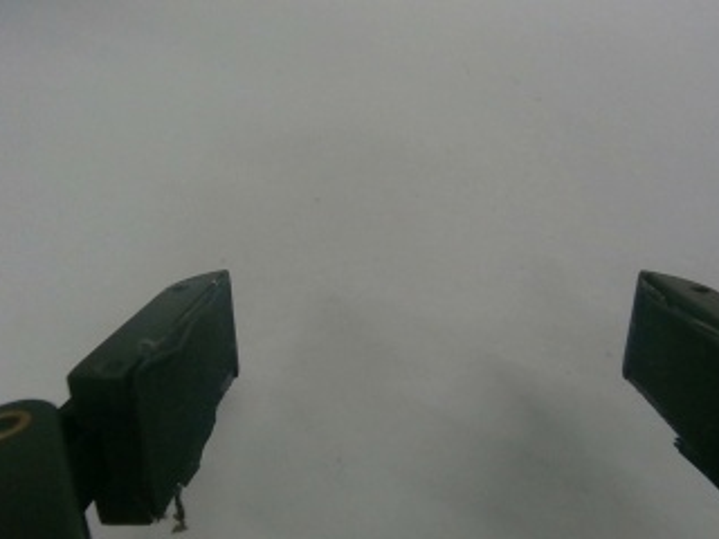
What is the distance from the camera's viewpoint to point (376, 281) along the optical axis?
0.445ft

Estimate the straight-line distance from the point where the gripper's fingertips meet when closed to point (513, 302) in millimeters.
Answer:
36

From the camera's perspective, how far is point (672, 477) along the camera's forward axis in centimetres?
11.4

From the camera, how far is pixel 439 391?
12.2cm

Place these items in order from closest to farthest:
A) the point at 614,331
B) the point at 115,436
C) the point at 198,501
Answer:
the point at 115,436
the point at 198,501
the point at 614,331

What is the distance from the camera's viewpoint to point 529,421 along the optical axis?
0.390 ft

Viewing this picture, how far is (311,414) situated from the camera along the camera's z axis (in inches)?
4.62

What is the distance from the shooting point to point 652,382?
82 mm

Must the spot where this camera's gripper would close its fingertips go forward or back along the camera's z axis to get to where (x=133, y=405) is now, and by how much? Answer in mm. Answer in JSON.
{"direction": "back", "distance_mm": 47}

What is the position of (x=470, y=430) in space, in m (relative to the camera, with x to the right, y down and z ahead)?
(0.027, 0.039, 0.117)

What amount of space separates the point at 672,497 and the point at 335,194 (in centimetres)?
11.9

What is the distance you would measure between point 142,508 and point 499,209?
0.121 metres

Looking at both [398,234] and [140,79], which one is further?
[140,79]

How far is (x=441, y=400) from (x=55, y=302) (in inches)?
3.97

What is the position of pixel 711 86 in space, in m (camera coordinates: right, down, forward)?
(0.143, -0.075, 0.189)

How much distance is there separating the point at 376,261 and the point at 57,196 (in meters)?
0.093

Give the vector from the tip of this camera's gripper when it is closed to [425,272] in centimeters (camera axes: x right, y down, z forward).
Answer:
(0.3, -0.5, 2.6)

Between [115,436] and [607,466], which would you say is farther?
[607,466]

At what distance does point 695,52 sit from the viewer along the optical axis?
0.655 feet

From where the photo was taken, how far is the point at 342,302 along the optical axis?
13.2 cm

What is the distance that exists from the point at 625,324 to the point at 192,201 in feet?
0.424

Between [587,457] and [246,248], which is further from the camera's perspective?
[246,248]

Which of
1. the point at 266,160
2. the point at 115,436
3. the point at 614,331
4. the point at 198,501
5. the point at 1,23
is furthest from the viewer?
the point at 1,23

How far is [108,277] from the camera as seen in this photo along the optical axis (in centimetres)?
13.2

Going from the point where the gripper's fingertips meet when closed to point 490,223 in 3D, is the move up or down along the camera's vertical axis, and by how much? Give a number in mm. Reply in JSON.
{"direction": "up", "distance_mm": 21}

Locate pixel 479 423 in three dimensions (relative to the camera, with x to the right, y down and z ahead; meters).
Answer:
(0.030, 0.038, 0.118)
